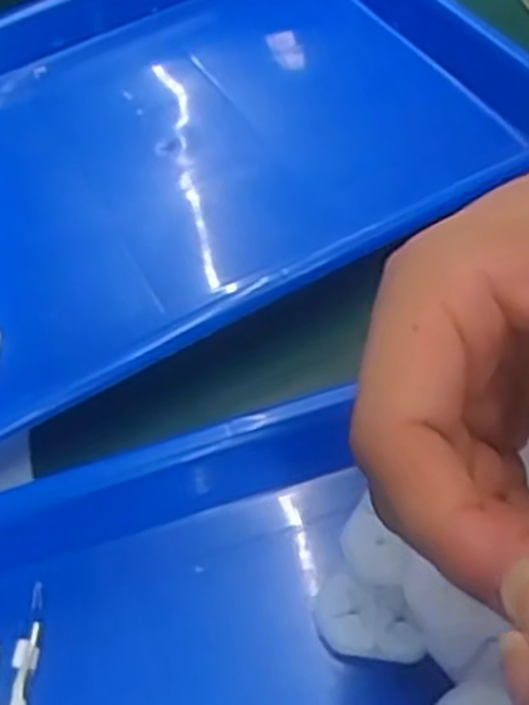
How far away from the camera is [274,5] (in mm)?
489

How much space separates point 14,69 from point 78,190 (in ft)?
0.311

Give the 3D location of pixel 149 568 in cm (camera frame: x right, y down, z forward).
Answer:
(-4.0, 7.4, 30.5)

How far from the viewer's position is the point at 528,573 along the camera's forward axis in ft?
0.449

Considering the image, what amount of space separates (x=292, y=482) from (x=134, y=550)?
61 millimetres

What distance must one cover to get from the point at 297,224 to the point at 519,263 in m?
0.197

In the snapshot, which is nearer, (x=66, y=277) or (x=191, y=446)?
(x=191, y=446)

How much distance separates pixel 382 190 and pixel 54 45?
0.206 m

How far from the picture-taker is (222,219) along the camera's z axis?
15.44 inches

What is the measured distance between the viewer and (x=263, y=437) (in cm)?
30.7

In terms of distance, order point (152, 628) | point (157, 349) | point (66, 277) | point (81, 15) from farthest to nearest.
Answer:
point (81, 15) > point (66, 277) > point (157, 349) > point (152, 628)

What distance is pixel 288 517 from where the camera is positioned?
315mm

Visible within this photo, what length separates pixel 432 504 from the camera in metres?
0.182

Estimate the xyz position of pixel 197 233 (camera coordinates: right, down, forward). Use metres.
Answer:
(-0.030, -0.054, 0.388)

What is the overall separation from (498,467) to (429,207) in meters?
0.155

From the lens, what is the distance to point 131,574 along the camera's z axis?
303 mm

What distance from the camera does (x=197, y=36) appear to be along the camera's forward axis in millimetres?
473

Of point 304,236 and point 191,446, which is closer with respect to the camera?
point 191,446

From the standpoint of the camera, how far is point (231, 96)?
441 mm

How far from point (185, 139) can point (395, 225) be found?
125 millimetres

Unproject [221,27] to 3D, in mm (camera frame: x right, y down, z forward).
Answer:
(-24, -187, 480)

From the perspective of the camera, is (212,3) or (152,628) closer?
(152,628)

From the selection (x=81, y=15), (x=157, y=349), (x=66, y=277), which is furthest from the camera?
(x=81, y=15)
